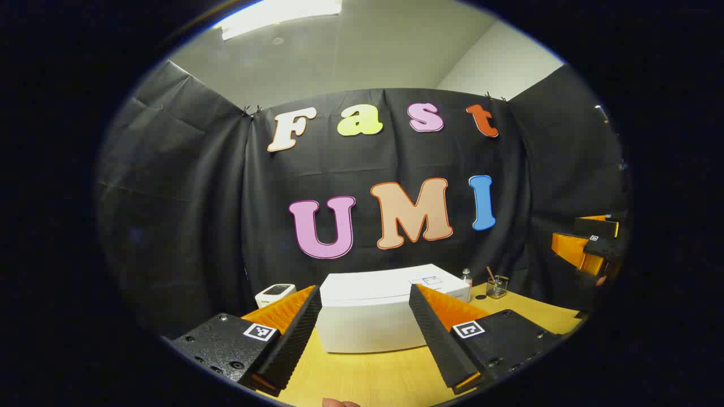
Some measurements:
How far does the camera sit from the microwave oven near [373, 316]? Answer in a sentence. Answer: The microwave oven near [373, 316] has a depth from the camera of 33.2 cm.
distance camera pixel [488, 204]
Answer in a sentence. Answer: Looking through the camera, pixel [488, 204] is about 69.6 cm away.
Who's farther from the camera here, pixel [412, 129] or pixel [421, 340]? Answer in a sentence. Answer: Given pixel [412, 129] and pixel [421, 340], the farther one from the lens is pixel [412, 129].
